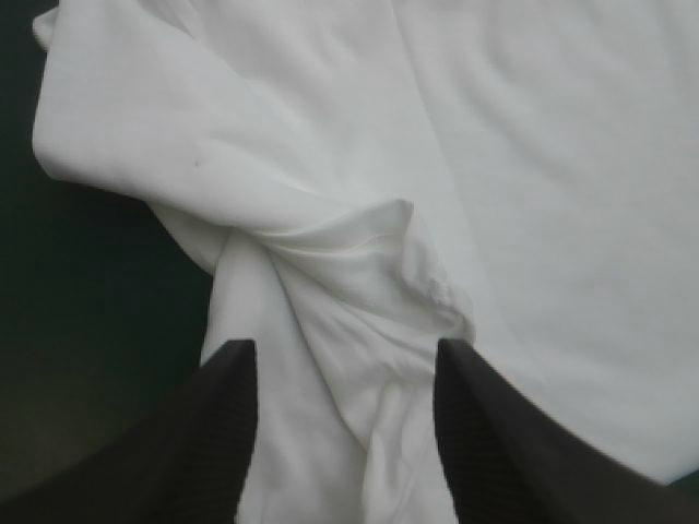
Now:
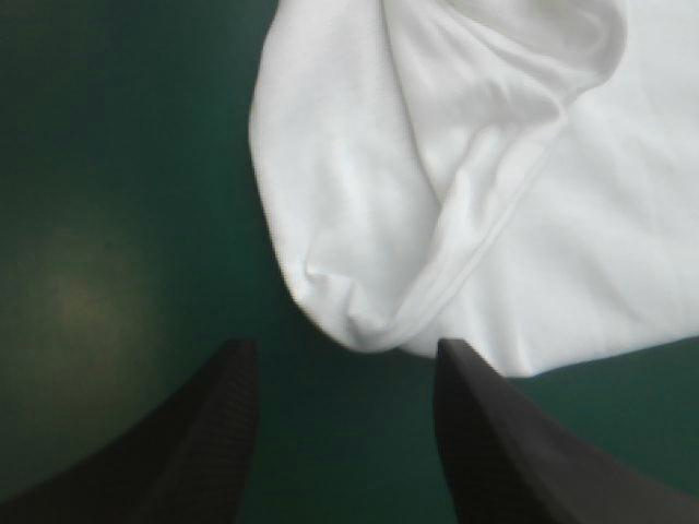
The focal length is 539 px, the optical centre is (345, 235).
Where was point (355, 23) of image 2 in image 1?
[273, 321]
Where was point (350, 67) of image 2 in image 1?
[274, 354]
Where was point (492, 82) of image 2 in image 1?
[384, 362]
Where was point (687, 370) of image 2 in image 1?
out of view
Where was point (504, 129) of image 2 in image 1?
[401, 388]
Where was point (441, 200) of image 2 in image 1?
[365, 451]
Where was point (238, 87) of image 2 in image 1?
hidden
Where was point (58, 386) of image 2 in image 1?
out of view
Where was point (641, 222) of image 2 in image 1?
hidden
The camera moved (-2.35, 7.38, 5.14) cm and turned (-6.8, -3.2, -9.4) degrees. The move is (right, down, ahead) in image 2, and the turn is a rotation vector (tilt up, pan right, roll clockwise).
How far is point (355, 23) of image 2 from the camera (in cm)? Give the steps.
Same point in image 1: (273, 321)
Lens distortion: small
Without the rotation = (273, 321) rotated by (6.8, 3.2, 9.4) degrees = (296, 246)
Parallax in y = 246 − 23 = 223 px
Pixels from centre = 246 − 235 = 11 px
Depth = (focal length × move down − pixels from centre × move ahead) ÷ parallax = (539 × 7.38 − 11 × 5.14) ÷ 223 = (3977.82 − 56.54) ÷ 223 = 3921.28 ÷ 223 = 17.6 cm
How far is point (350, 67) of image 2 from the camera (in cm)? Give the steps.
Same point in image 1: (274, 354)
Lens distortion: small
Without the rotation = (274, 354) rotated by (6.8, 3.2, 9.4) degrees = (292, 278)
Parallax in y = 278 − 67 = 211 px
Pixels from centre = 278 − 235 = 43 px
Depth = (focal length × move down − pixels from centre × move ahead) ÷ parallax = (539 × 7.38 − 43 × 5.14) ÷ 211 = (3977.82 − 221.02) ÷ 211 = 3756.8 ÷ 211 = 17.8 cm
